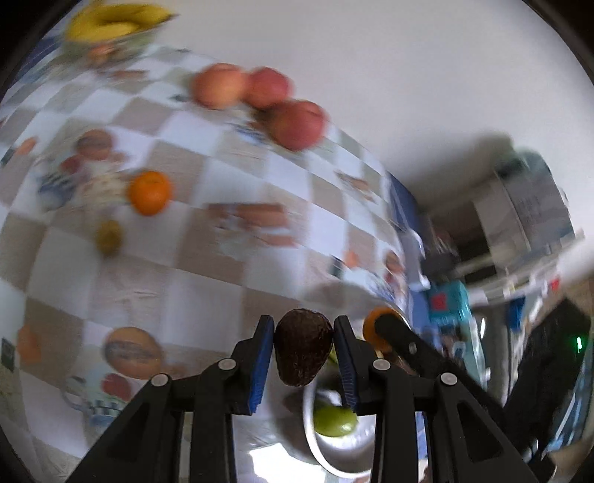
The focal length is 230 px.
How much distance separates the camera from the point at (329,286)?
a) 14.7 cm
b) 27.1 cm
b
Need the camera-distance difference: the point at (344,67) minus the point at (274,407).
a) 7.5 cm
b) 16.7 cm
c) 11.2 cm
c
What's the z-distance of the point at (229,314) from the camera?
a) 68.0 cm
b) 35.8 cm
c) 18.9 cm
c
